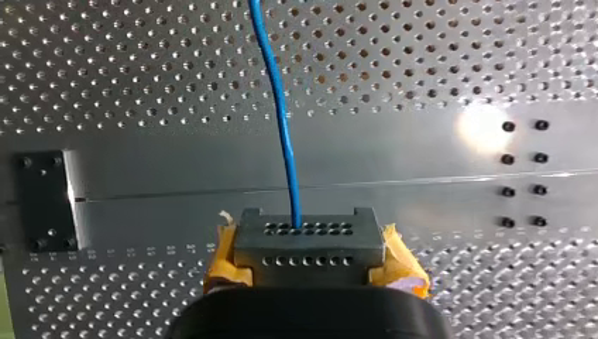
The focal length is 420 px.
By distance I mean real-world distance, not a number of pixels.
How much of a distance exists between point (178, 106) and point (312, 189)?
0.15 meters

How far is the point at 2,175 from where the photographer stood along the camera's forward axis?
41.4 cm

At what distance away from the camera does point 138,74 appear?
39.4 centimetres

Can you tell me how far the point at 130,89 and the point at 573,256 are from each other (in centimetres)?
44.9

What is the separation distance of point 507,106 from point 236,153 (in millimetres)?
253

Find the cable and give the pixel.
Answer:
[282, 127]

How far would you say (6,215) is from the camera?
0.42 metres

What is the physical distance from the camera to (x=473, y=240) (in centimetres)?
40.9

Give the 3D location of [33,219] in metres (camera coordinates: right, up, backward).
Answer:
(-0.262, -0.037, -0.418)

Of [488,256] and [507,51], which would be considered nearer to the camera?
[507,51]

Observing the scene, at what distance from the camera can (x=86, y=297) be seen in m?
0.43

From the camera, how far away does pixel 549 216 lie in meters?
0.40

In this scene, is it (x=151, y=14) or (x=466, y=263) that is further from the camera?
(x=466, y=263)

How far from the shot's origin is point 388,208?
40.7 cm

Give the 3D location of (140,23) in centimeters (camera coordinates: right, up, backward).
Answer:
(-14.6, 14.3, -38.7)

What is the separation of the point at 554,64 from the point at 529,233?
0.16 m

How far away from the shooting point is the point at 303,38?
384mm
